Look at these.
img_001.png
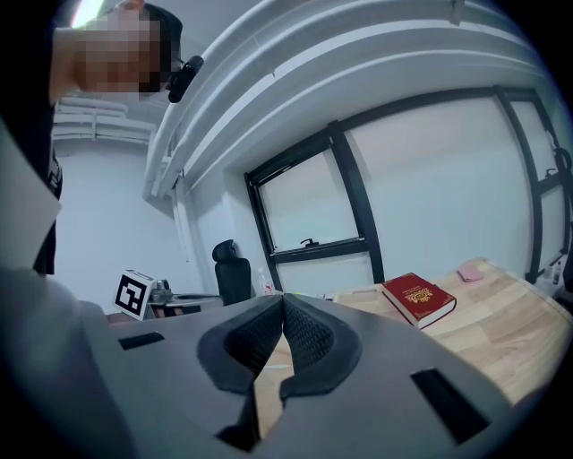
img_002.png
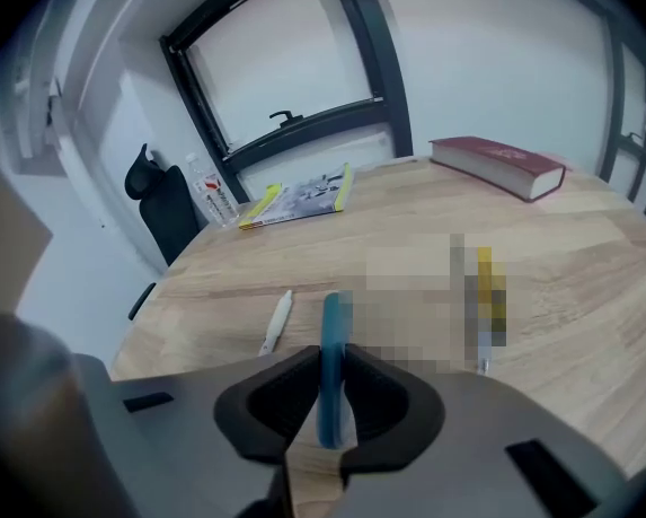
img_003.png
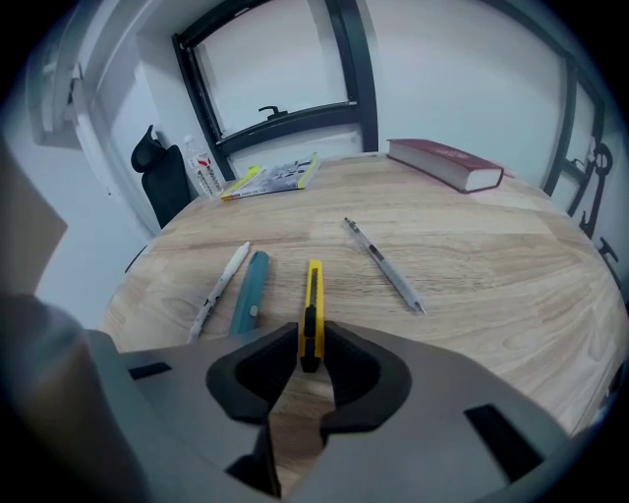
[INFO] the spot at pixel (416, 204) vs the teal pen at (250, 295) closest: The teal pen at (250, 295)
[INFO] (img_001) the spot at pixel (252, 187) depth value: 1.32 m
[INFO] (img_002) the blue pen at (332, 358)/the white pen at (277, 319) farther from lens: The white pen
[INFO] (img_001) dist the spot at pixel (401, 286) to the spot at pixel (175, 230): 2.10 m
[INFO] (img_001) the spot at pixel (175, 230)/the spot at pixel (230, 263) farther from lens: The spot at pixel (175, 230)
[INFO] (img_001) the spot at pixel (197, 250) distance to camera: 1.39 m
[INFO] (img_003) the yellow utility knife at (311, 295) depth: 0.13 m
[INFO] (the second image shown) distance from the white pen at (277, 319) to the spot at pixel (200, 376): 0.12 m
